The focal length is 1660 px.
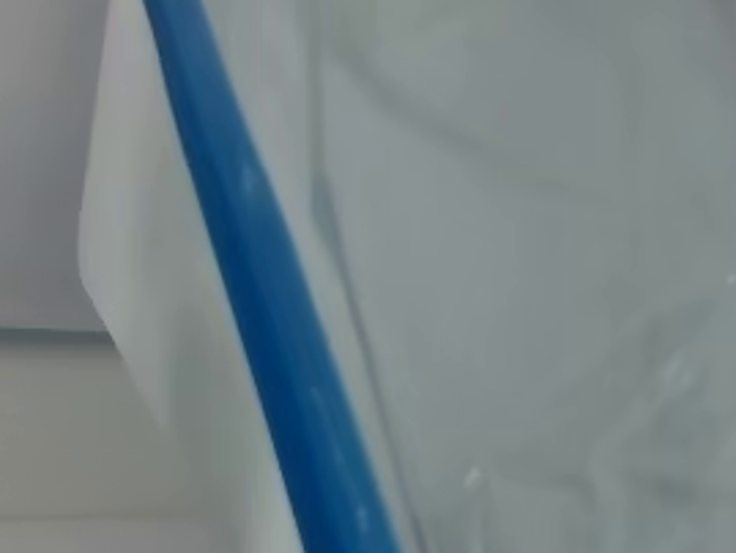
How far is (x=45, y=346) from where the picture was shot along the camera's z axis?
1402mm

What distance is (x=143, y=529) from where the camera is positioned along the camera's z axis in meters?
1.484

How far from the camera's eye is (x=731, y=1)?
1.114 ft

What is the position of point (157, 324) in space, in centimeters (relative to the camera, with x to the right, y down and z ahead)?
(-9.0, 2.1, 72.9)

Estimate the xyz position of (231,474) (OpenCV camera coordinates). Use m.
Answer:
(-0.051, 0.074, 0.631)

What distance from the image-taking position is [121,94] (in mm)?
807

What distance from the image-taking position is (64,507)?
146.2 cm

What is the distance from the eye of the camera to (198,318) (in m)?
0.675

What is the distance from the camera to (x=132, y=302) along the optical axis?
0.769 meters

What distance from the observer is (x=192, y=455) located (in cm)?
67.5
